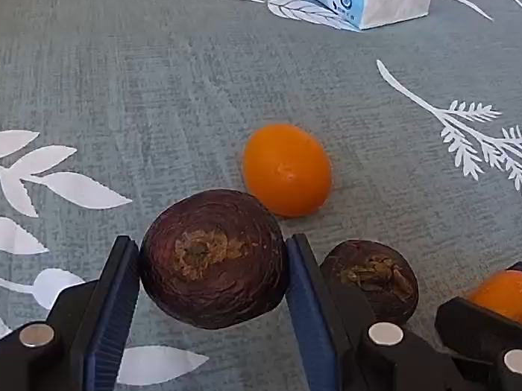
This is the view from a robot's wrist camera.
Prompt: Does the orange at pixel (288, 171) measure less than 0.02 m in width?
A. Yes
B. No
Response: B

Prompt: For the orange at pixel (288, 171) to reach the dark brown round fruit at pixel (213, 252), which depth direction relative to the camera is needed: farther or closer?
A. farther
B. closer
Response: B

Prompt: To land on the dark brown round fruit at pixel (213, 252), should the orange at pixel (288, 171) move up or down on screen?
A. down
B. up
Response: A

